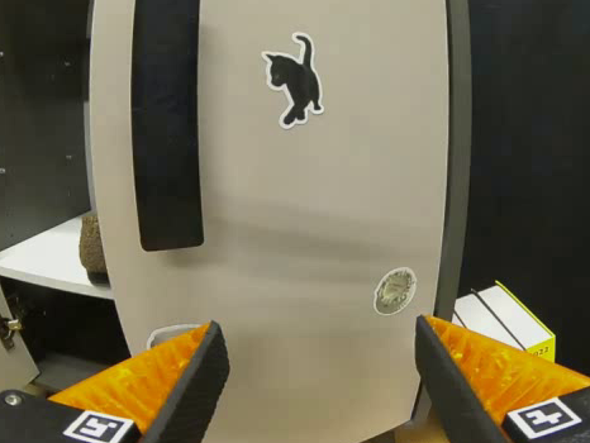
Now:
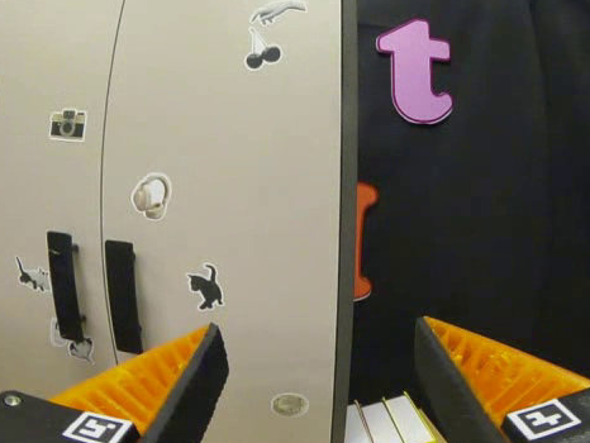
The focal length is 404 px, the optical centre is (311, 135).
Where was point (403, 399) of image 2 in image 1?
[500, 290]
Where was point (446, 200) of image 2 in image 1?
[516, 70]
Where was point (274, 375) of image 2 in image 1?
[373, 231]
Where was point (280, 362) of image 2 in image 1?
[383, 209]
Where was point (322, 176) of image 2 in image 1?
out of view
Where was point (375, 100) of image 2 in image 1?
out of view
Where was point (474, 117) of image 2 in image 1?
out of view
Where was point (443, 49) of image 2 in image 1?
out of view
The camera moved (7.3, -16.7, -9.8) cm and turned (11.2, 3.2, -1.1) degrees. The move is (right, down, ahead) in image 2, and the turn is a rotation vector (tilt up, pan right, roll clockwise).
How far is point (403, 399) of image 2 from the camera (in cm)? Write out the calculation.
In image 1: (500, 290)
Lens distortion: too large to triangulate
Depth by eye ≈ 52.2 cm
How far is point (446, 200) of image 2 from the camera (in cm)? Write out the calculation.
In image 1: (516, 70)
Lens distortion: too large to triangulate
Depth by eye ≈ 89.2 cm
